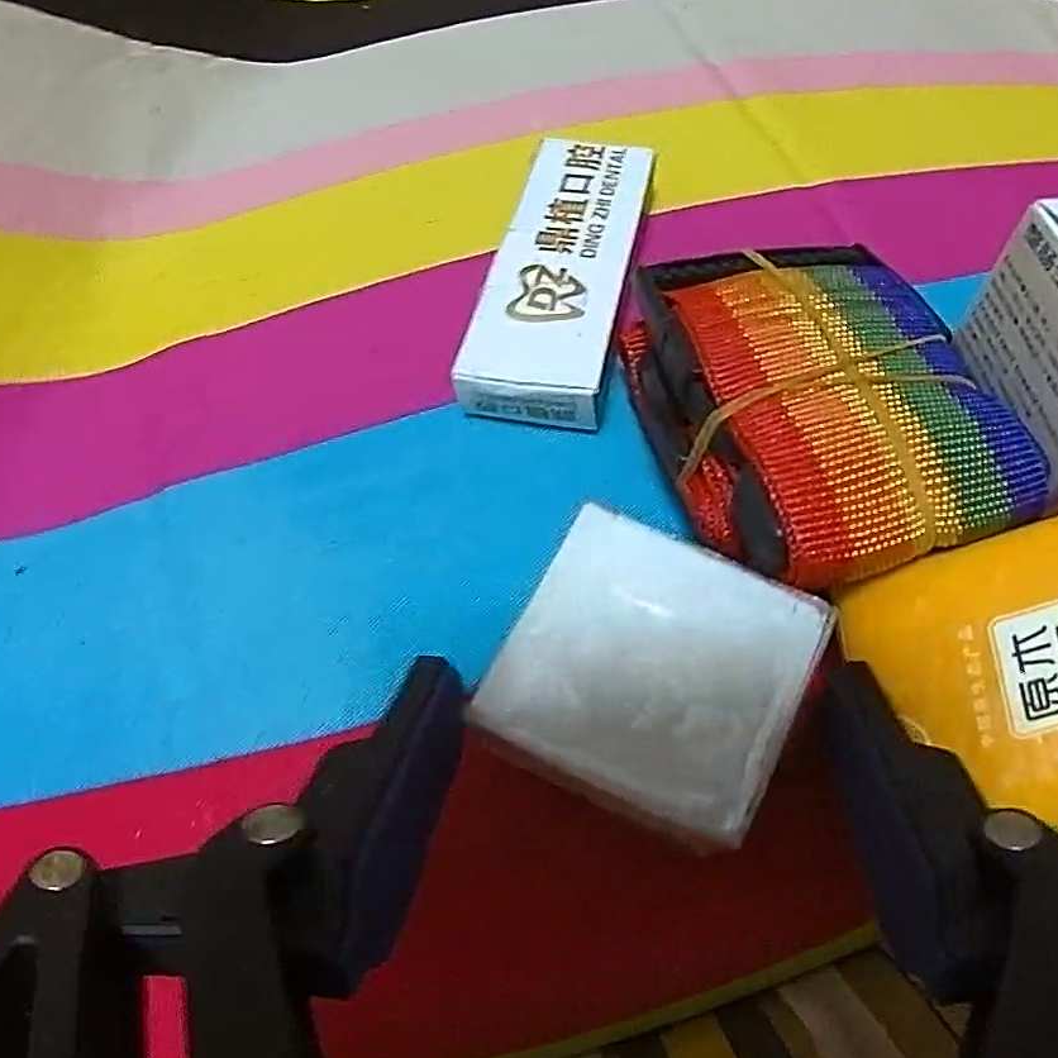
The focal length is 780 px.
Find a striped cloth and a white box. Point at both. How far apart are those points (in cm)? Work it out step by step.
Striped cloth: pixel (148, 76), depth ≈ 19.8 cm
White box: pixel (648, 681), depth ≈ 10.8 cm
Difference in the image plane ≈ 22.8 cm
Depth difference = 19.8 − 10.8 = 9.0 cm
Total distance = √(difference in the image plane² + depth difference²) = √(22.8² + 9.0²) = 24.5 cm
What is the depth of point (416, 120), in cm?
21.8
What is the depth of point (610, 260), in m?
0.168
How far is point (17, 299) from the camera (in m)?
0.158
